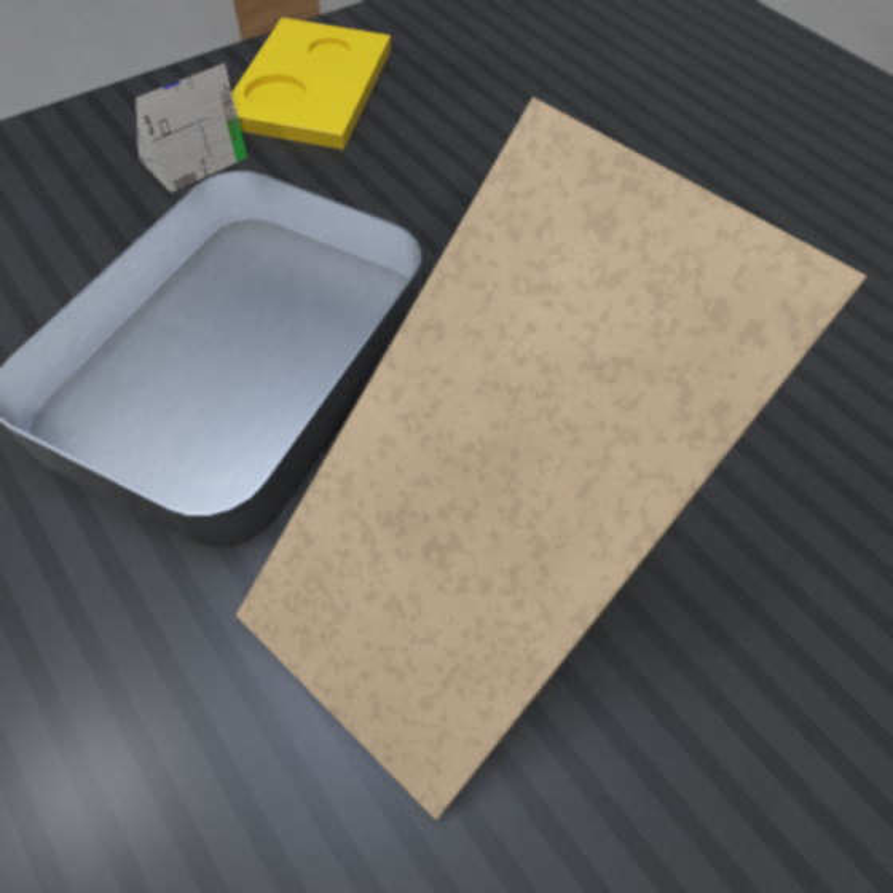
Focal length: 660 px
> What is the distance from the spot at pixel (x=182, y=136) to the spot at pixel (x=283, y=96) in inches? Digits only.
4
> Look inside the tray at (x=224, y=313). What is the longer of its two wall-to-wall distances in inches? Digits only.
7
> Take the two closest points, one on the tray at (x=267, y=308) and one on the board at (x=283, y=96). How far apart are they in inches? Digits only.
3
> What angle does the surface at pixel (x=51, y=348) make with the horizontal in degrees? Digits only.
90
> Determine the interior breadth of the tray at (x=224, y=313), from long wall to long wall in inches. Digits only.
5
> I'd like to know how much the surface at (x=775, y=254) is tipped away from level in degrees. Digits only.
43
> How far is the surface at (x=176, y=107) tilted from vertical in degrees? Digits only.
0
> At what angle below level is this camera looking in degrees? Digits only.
59
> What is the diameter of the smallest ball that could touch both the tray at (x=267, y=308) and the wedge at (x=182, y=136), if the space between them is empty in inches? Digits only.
2
